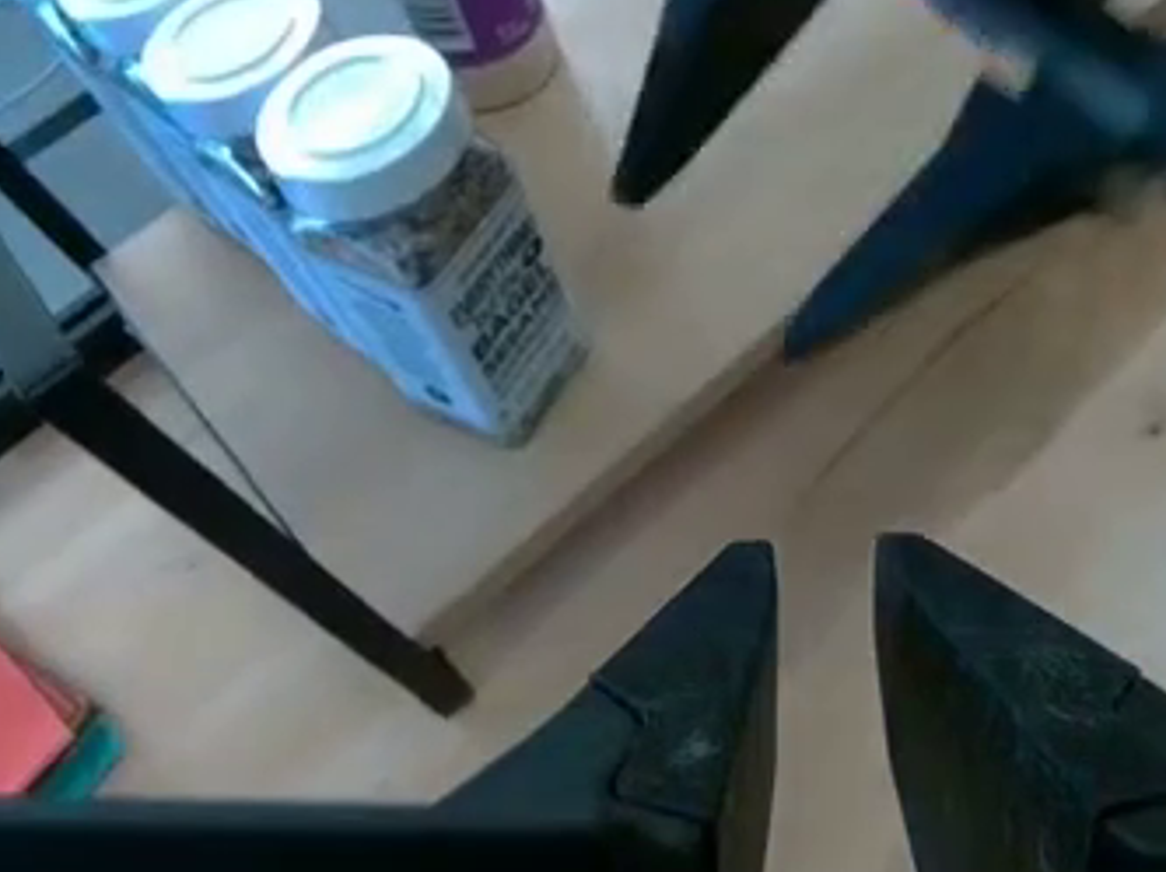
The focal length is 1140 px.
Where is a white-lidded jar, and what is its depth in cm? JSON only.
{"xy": [407, 208], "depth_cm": 24.2}
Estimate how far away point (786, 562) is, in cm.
33.4
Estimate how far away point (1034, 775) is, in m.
0.065
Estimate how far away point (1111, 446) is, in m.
0.337
